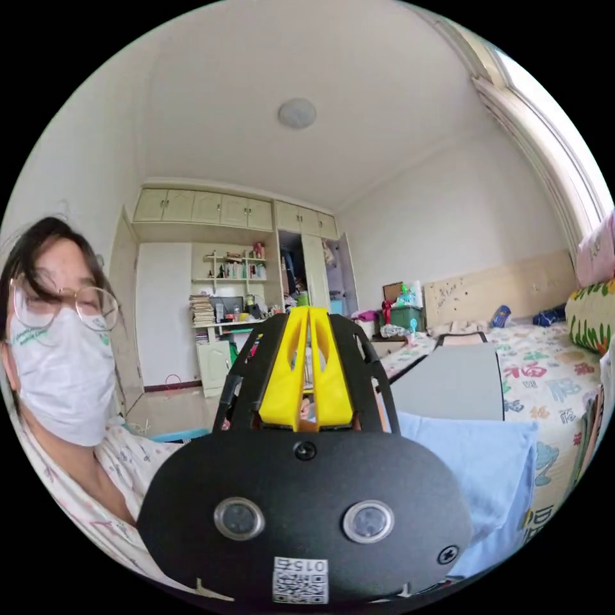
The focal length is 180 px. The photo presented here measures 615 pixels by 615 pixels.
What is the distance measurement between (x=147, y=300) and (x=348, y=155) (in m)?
4.030

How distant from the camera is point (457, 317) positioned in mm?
2054

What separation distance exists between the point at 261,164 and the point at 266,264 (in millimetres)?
1792

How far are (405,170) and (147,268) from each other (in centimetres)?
492.0

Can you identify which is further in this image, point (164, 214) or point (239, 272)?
point (239, 272)

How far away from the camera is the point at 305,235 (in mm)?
3395

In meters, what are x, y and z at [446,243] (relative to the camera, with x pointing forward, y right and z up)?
(2.147, 2.080, 1.078)

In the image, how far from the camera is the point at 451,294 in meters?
2.152

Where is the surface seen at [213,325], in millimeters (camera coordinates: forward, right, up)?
(2335, -1329, -131)

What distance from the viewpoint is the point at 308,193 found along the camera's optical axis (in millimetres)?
3160

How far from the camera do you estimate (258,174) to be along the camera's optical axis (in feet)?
8.122

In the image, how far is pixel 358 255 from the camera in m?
3.490

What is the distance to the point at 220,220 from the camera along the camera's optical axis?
2.567 m

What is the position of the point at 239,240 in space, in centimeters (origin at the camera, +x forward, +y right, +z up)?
(314.3, -131.1, 141.9)

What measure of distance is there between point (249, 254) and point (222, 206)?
105.4cm

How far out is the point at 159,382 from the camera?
7.430 feet

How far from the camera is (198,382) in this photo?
2619 mm

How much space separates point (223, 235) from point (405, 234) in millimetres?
3172

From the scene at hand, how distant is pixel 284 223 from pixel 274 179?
85.8 cm
